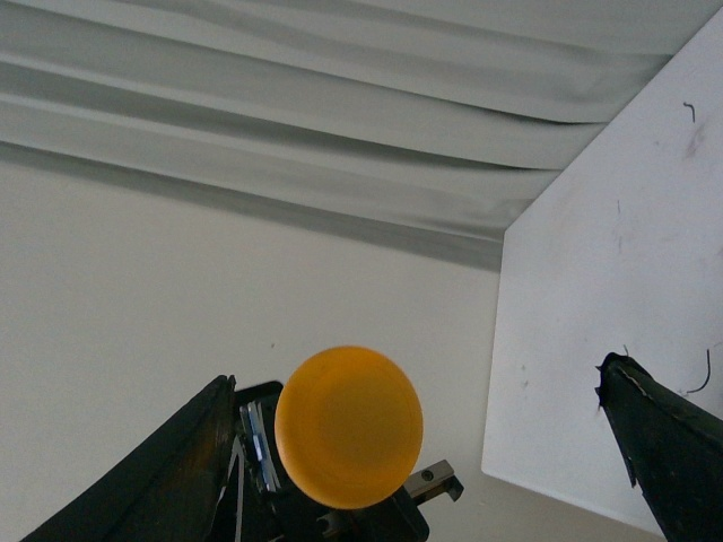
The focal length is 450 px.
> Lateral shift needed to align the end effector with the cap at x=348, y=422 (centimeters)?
left by 1.1
